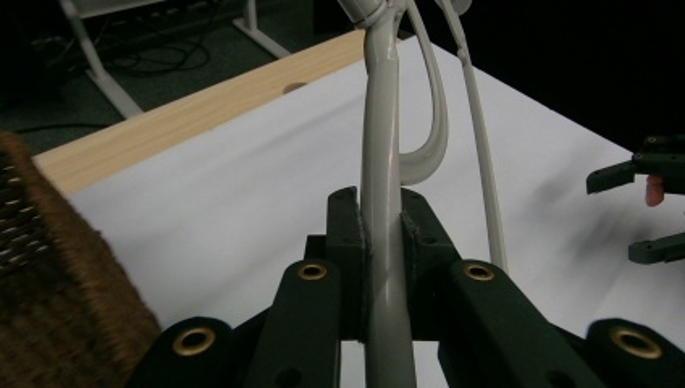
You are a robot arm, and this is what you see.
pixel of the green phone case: No green phone case in this image
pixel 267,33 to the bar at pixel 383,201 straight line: 210.7 cm
